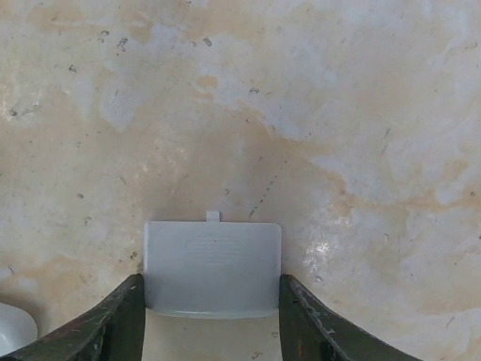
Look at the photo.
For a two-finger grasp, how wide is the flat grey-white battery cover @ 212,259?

49 millimetres.

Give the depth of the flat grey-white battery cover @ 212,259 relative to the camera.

142 millimetres.

